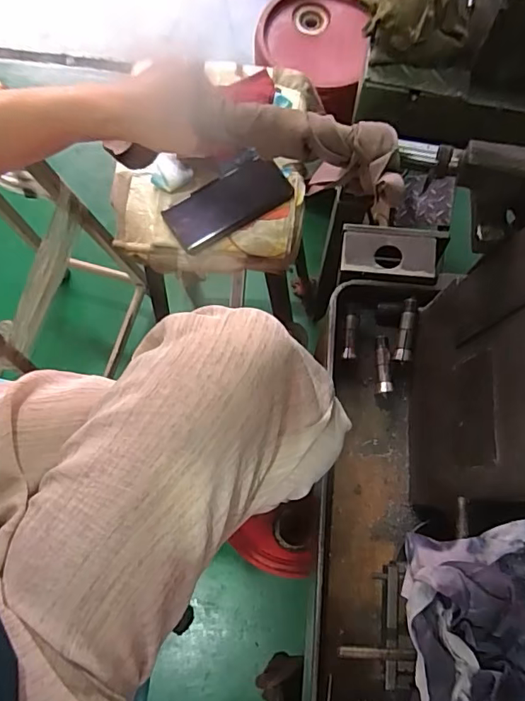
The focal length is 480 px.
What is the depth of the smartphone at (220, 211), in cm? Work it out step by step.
Edges: (174, 237), (282, 171)
Physical size parallel to the image plane ≈ 16.4 cm
Apparent size = √((282 - 174)² + (237 - 171)²) = 127 px
Distance = focal length · physical size / apparent size = 480 · 16.4 / 127 = 62.0 cm
